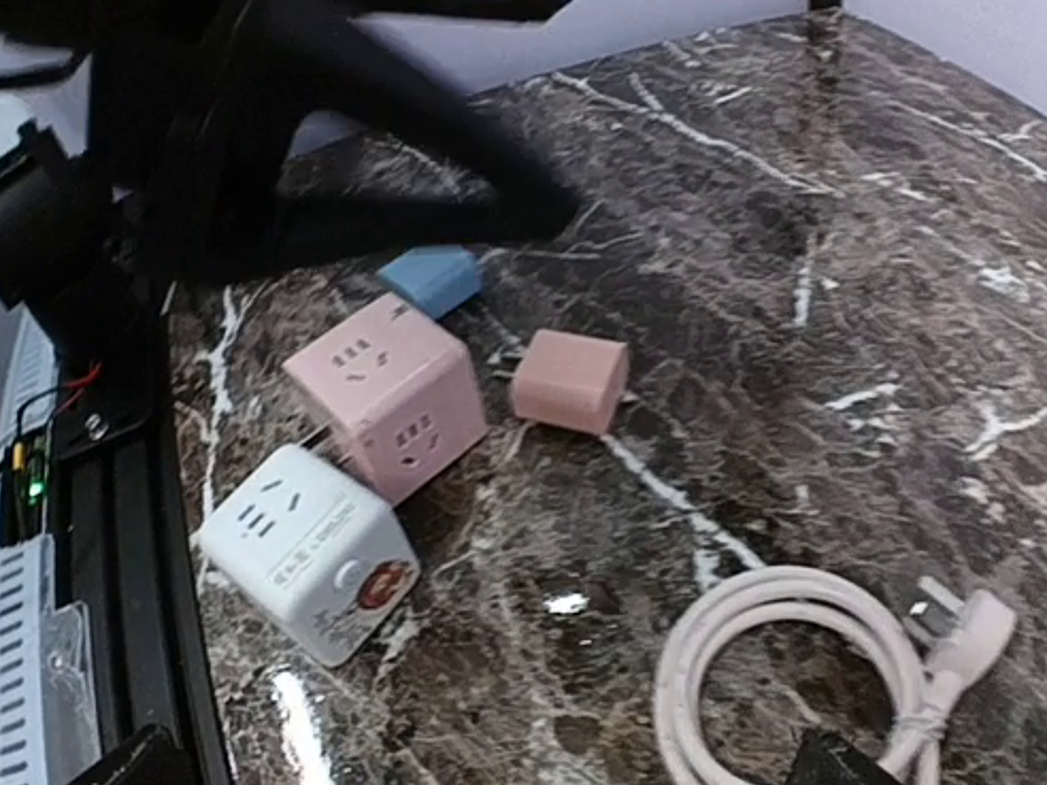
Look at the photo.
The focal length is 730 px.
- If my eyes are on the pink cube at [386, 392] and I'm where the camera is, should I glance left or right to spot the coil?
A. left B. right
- B
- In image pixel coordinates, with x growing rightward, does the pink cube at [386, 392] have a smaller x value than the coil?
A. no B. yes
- B
